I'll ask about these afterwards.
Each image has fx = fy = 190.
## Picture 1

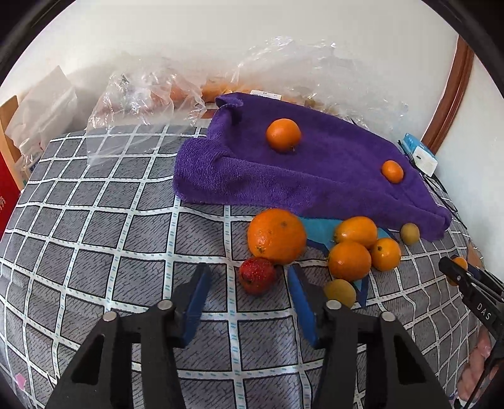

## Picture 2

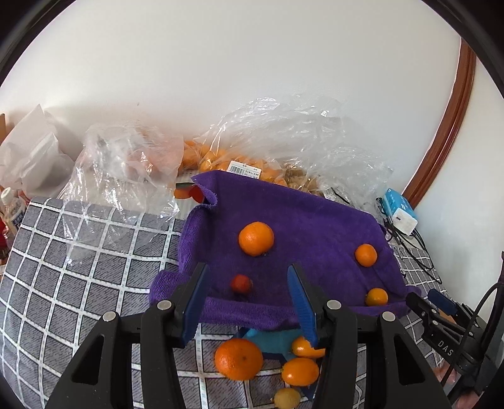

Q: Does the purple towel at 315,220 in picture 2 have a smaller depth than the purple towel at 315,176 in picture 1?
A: No.
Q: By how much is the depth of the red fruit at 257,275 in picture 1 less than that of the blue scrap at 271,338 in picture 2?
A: 5.8 centimetres.
